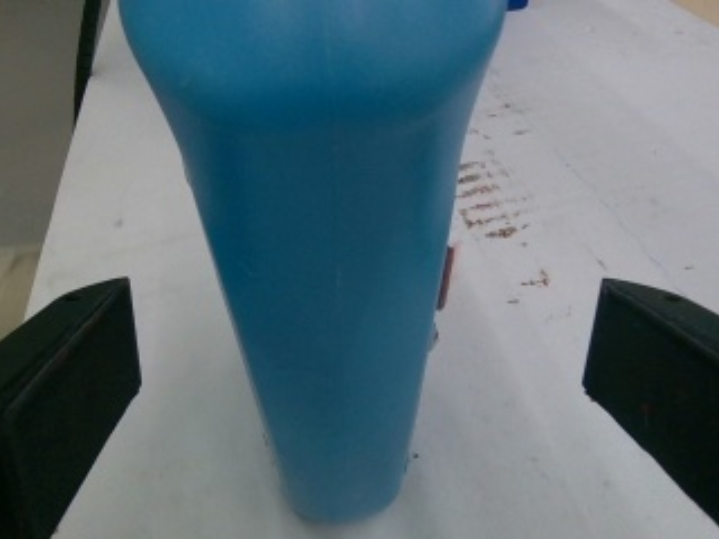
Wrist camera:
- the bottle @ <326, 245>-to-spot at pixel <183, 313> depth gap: 0.155 metres
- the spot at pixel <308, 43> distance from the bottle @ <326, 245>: 0.027 metres
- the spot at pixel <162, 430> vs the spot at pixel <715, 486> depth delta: 0.112 metres
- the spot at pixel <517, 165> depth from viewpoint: 0.299 metres
